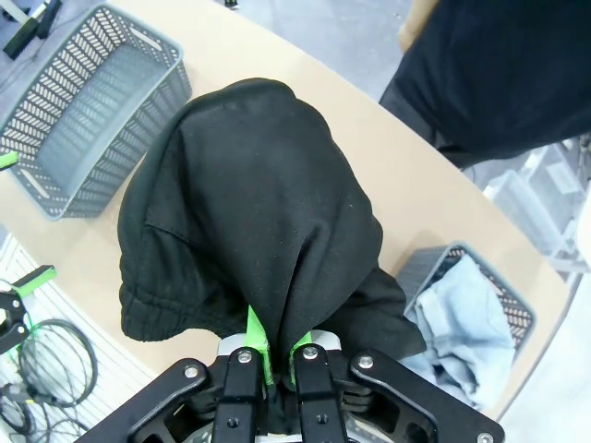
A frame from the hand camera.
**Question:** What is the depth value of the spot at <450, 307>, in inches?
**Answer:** 16.0 in

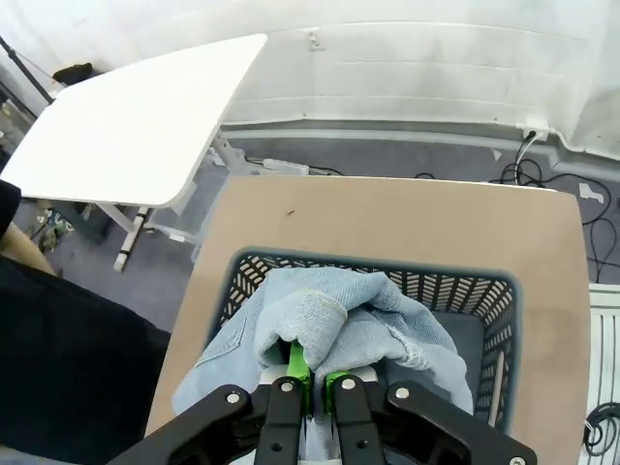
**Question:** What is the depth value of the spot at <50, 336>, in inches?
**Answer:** 16.2 in

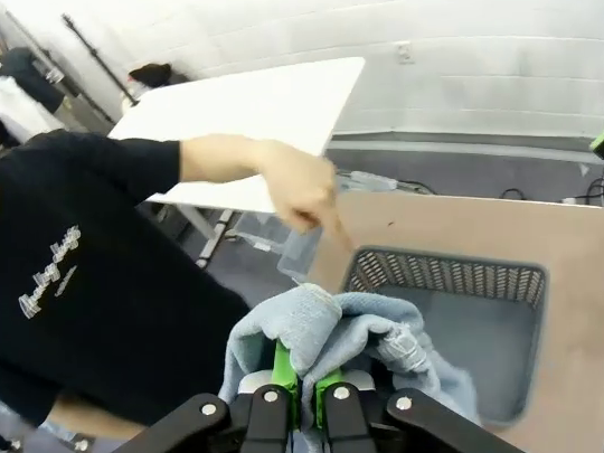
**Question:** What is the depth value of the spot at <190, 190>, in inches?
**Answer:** 45.6 in

